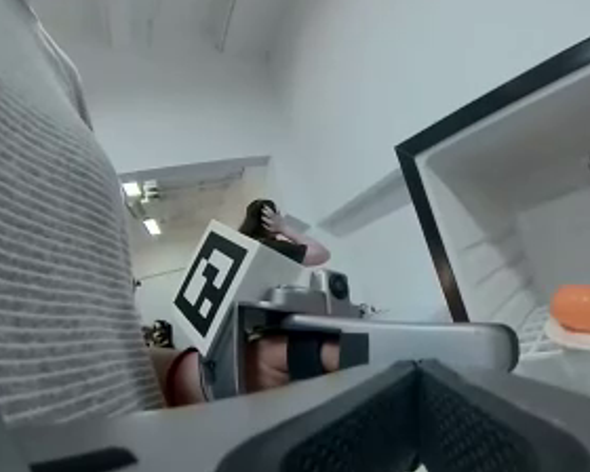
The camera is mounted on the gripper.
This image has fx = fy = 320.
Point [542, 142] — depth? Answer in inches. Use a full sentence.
Point [542, 142] is at a depth of 11.2 inches.
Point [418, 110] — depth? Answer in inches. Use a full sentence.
Point [418, 110] is at a depth of 46.8 inches.
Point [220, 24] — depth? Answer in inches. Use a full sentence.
Point [220, 24] is at a depth of 93.3 inches.
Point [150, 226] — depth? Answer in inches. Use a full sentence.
Point [150, 226] is at a depth of 168.9 inches.
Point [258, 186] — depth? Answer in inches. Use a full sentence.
Point [258, 186] is at a depth of 123.5 inches.
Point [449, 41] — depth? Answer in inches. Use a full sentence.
Point [449, 41] is at a depth of 37.4 inches.
